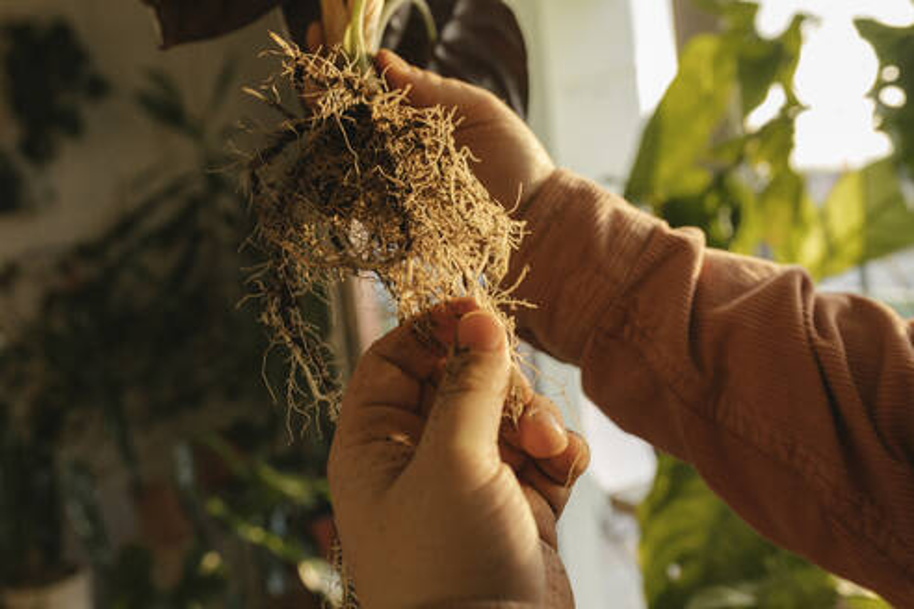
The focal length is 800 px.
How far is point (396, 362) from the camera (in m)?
0.36
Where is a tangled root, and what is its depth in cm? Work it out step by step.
Pixel: (365, 210)
Opposite edges: (327, 54), (402, 318)
Size in pixels = √((402 − 327)² + (318 − 54)²) = 274 px
Real size ≈ 12.0 cm
Distance from the camera = focal length × real size / size in pixels = 800 × 12.0 / 274 = 35.0 cm
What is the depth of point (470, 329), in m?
0.31
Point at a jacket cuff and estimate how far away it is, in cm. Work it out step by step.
Pixel: (574, 262)
Opposite edges: (548, 351), (597, 186)
Size in pixels = √((597 − 548)² + (351 − 186)²) = 172 px
Real size ≈ 9.4 cm
Distance from the camera = focal length × real size / size in pixels = 800 × 9.4 / 172 = 43.7 cm
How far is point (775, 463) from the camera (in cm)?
41.6
